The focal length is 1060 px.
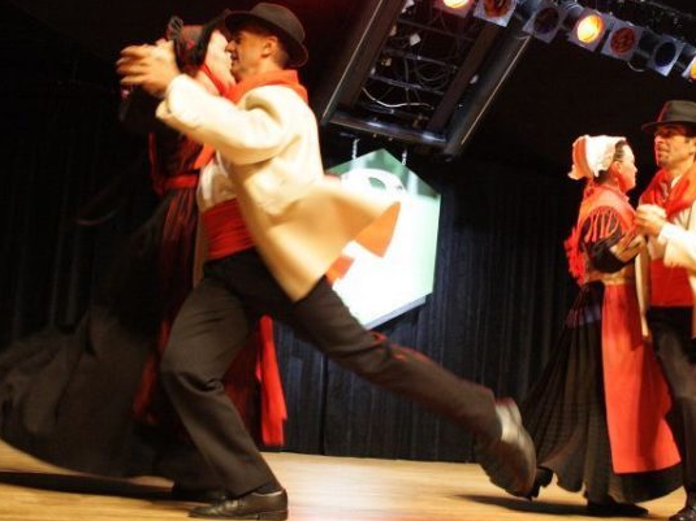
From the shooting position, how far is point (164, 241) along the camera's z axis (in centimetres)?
312

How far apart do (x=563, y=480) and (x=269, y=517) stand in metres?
1.51

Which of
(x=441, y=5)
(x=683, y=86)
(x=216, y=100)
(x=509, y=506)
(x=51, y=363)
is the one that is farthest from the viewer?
(x=683, y=86)

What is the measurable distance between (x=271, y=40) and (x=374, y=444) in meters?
5.65

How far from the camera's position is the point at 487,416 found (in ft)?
9.12

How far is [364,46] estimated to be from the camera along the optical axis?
6540mm

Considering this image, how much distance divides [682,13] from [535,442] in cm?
370

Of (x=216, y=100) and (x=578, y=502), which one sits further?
(x=578, y=502)

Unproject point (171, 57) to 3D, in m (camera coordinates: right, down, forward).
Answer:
(-0.47, -0.55, 2.87)

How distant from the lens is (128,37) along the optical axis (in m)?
6.54

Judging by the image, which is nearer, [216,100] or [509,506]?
[216,100]

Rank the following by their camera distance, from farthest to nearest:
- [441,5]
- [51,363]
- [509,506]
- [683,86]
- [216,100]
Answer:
[683,86] > [441,5] > [509,506] > [51,363] > [216,100]

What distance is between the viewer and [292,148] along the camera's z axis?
8.57 feet

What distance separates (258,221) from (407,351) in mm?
519

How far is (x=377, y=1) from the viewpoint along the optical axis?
6.21 m

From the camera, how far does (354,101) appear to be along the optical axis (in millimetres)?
7024

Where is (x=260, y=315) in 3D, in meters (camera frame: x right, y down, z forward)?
(-0.23, 0.14, 2.79)

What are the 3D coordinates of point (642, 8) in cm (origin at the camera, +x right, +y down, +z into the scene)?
(191, -164, 679)

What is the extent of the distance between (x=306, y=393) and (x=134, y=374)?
16.0 feet

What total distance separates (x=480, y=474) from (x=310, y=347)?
1.88 meters

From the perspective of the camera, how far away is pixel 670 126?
3789 mm

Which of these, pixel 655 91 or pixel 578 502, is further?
pixel 655 91

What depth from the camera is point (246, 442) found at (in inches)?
104
